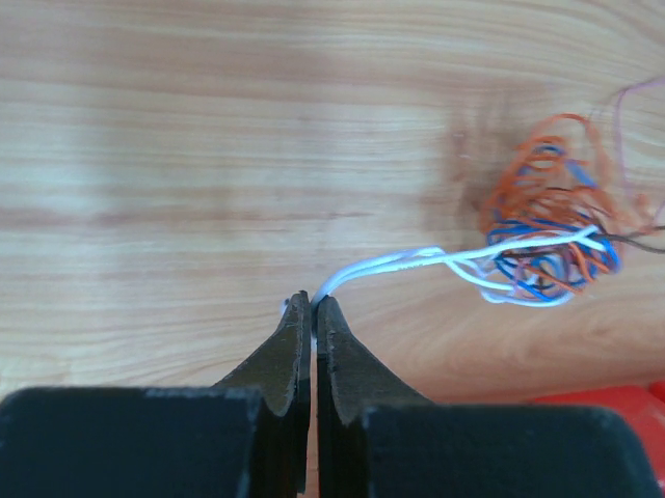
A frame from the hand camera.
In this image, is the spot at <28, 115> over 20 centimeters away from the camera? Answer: No.
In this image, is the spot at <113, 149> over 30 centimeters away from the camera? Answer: No.
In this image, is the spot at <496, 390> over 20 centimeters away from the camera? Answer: Yes.
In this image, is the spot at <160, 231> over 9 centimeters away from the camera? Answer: Yes.
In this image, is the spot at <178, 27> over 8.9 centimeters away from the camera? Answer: Yes.
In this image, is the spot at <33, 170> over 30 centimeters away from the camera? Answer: No.
